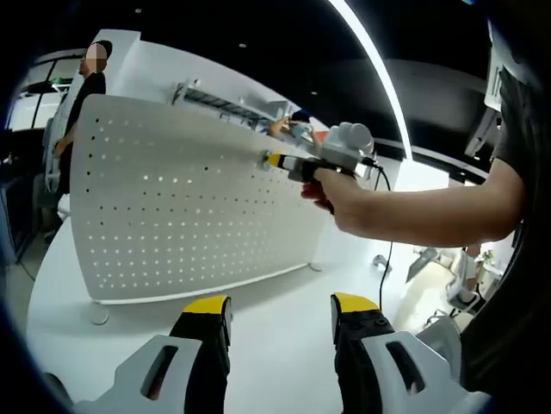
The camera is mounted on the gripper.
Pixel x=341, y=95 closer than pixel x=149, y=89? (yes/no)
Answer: No.
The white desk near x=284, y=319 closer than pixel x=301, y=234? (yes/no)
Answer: Yes.
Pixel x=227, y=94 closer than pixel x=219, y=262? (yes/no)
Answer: No.
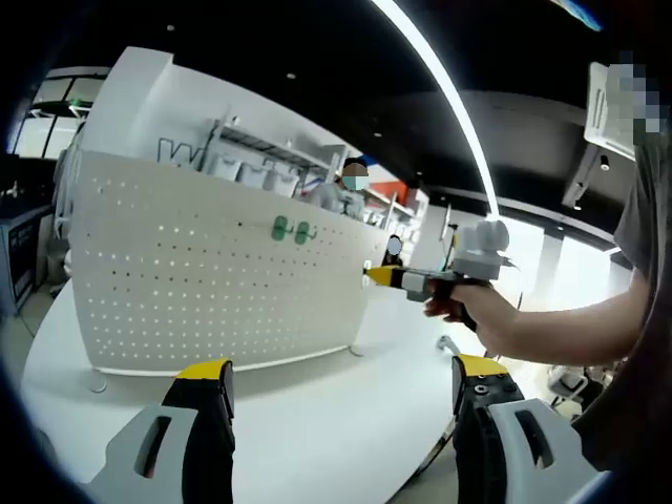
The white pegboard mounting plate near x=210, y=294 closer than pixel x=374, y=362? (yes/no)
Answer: Yes.
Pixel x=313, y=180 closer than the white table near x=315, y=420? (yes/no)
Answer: No.
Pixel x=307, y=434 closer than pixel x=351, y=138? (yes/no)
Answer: Yes.
